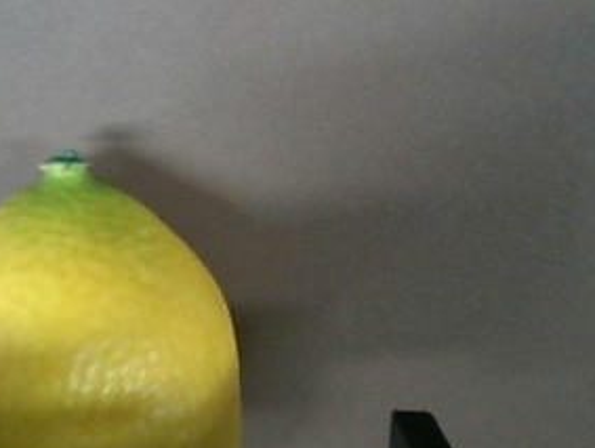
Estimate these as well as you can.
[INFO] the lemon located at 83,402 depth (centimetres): 13
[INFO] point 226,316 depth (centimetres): 16
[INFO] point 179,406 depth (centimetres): 14
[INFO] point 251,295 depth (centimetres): 19
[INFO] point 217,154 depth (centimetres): 17
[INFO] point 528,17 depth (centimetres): 16
